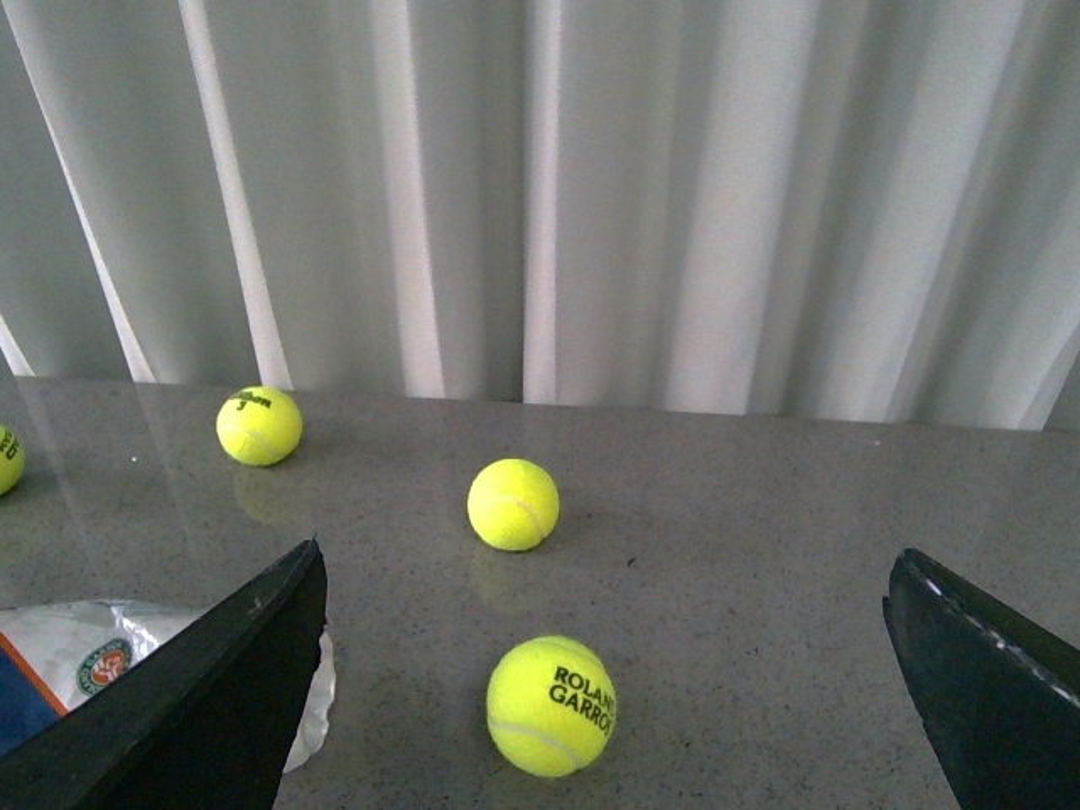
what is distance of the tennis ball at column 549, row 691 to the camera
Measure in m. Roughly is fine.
~0.33 m

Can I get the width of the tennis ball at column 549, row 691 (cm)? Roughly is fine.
~6 cm

